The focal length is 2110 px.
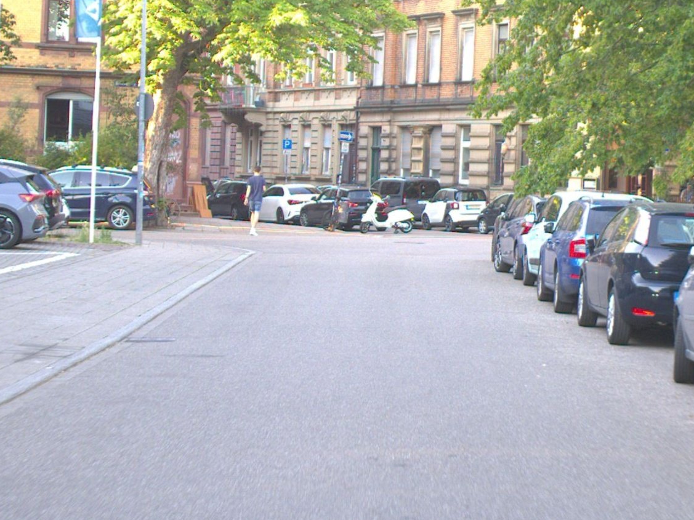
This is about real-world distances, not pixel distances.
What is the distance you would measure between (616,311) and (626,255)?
2.11 meters

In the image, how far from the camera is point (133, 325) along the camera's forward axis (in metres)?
22.4

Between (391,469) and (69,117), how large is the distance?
61.9m

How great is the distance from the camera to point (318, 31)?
208 ft

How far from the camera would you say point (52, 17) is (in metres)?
68.5

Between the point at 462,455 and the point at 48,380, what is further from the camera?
the point at 48,380

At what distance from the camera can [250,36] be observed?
5695cm

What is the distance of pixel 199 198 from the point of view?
6041cm

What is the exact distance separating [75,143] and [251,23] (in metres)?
8.36

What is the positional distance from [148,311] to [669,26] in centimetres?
1150

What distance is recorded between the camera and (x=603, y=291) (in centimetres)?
2440

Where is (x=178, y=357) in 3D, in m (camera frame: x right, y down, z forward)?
(-1.48, 0.85, 18.56)

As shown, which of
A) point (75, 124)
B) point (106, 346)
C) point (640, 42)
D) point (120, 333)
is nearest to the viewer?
point (106, 346)

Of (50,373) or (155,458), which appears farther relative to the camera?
(50,373)

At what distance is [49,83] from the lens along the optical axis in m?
68.5

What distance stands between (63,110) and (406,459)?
58.1 m

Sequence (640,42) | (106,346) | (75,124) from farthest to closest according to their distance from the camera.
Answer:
1. (75,124)
2. (640,42)
3. (106,346)

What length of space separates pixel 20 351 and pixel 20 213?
20184 mm

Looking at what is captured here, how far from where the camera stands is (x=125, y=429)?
1306 centimetres

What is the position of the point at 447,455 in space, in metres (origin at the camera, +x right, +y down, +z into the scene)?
(0.57, 1.10, 11.89)

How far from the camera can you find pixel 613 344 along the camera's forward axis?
2178 cm

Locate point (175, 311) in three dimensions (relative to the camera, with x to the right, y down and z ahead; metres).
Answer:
(-1.99, 0.60, 24.59)
